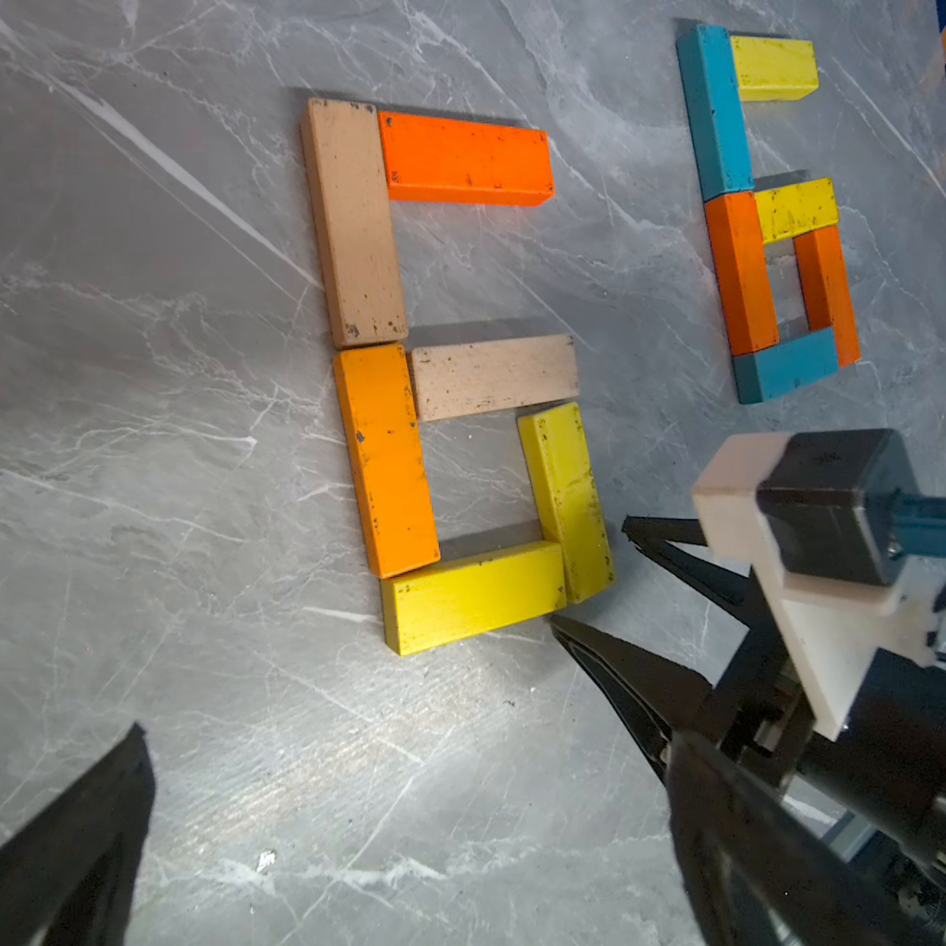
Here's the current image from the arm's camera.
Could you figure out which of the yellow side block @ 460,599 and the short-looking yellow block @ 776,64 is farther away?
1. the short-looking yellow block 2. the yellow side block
1
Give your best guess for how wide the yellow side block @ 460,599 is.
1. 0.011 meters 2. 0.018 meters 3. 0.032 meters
3
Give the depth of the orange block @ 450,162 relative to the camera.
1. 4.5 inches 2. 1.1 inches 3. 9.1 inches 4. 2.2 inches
3
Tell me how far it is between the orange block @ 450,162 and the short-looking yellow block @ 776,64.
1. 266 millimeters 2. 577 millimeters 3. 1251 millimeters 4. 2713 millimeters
1
